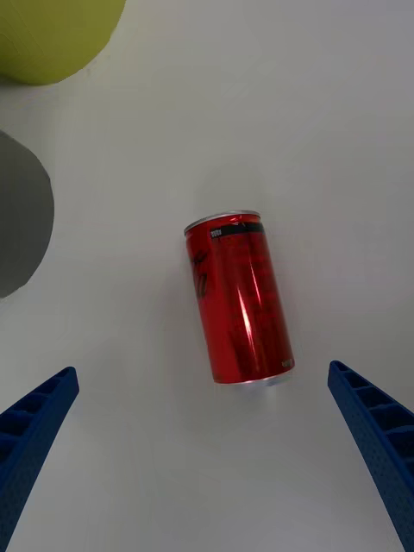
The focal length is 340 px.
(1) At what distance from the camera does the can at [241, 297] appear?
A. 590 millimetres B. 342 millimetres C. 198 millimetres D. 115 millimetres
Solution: C
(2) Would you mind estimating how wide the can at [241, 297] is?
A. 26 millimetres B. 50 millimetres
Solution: B
